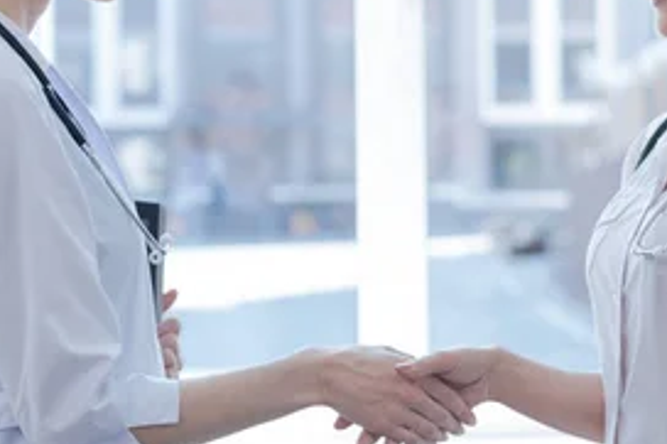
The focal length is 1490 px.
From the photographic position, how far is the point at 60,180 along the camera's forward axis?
1.38 m

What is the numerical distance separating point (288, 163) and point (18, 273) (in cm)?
170

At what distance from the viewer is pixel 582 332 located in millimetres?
3091

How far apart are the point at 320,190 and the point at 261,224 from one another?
0.14 meters

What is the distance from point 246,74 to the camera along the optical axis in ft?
10.0

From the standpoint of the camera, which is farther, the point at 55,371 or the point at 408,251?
the point at 408,251

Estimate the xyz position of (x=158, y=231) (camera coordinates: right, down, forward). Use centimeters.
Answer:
(-18, 1, 157)

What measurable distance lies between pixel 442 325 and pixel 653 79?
664mm

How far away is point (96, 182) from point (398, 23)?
1.56 m

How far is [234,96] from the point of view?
3.05 m

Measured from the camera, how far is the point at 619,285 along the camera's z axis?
5.11 feet

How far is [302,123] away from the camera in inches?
119

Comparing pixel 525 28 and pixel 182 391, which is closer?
pixel 182 391

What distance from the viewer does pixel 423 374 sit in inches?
71.7

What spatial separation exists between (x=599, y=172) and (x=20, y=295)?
1910 millimetres

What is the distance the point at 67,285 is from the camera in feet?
4.48

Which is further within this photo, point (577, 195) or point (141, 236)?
point (577, 195)

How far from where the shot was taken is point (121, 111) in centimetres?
307

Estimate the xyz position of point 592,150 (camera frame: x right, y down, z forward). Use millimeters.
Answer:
(536, -147, 3074)

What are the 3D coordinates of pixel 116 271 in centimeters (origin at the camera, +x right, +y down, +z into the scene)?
(-21, 5, 148)

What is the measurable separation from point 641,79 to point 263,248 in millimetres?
852
